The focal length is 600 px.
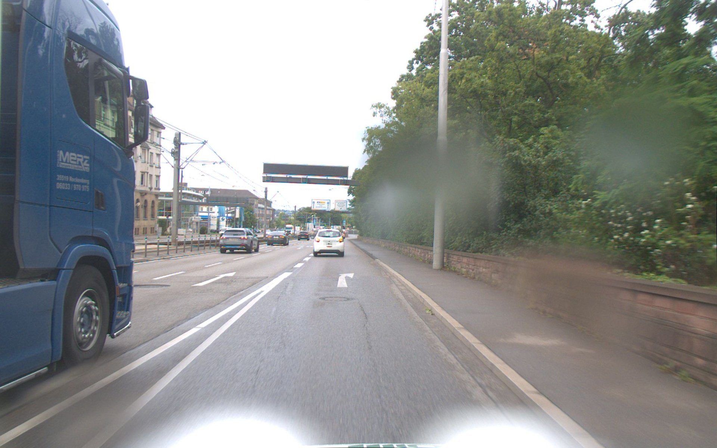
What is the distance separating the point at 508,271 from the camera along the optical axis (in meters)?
13.8

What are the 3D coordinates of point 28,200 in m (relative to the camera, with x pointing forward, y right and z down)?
(4.93, -2.74, -0.16)

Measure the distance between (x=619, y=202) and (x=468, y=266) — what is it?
326 inches

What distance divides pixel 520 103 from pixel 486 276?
10.4 meters

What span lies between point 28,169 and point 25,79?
27.3 inches

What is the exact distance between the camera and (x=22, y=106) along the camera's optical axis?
488cm

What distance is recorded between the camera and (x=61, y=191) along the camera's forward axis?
5.40 m

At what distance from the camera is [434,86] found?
84.2 feet

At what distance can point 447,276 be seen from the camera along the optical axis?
17.2 m

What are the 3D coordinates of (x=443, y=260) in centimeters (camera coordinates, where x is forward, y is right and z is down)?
(2079, 272, 131)

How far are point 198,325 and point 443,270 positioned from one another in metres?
12.1

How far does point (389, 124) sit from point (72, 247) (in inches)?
1406

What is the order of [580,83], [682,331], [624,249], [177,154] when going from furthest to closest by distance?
[177,154]
[580,83]
[624,249]
[682,331]

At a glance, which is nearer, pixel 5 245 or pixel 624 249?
pixel 5 245

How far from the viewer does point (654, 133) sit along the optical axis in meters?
9.75

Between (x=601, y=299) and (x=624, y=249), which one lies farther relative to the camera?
(x=624, y=249)

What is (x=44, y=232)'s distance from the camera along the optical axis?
5217mm

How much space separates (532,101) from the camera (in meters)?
23.8

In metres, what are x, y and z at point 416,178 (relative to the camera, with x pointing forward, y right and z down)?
(26.97, 2.35, -1.78)

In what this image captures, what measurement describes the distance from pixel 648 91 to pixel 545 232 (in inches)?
206

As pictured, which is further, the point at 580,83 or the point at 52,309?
the point at 580,83

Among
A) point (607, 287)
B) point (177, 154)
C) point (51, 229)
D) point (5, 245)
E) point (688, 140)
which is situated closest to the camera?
point (5, 245)

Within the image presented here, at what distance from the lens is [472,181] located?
1901 centimetres
